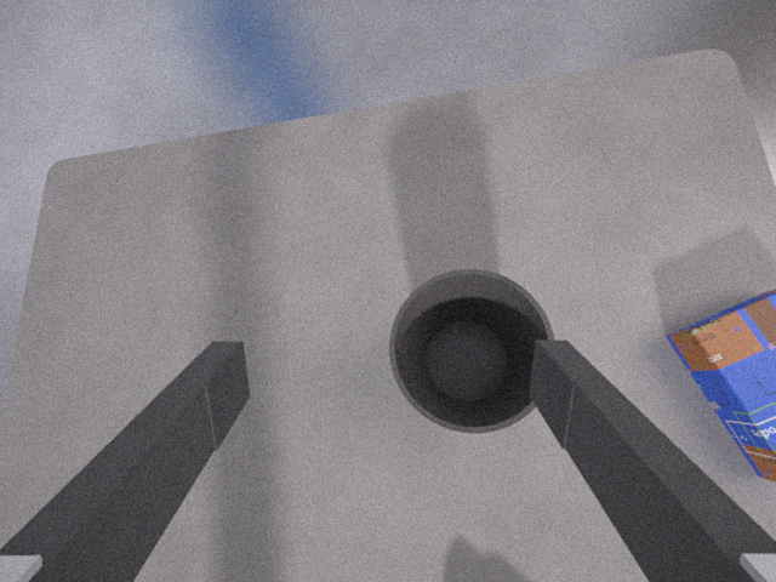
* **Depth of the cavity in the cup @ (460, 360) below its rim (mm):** 105
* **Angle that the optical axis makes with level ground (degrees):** 73
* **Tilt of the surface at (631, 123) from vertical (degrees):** 90
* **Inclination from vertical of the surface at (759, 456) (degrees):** 0
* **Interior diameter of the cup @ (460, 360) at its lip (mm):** 74
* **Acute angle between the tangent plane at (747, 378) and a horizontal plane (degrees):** 0
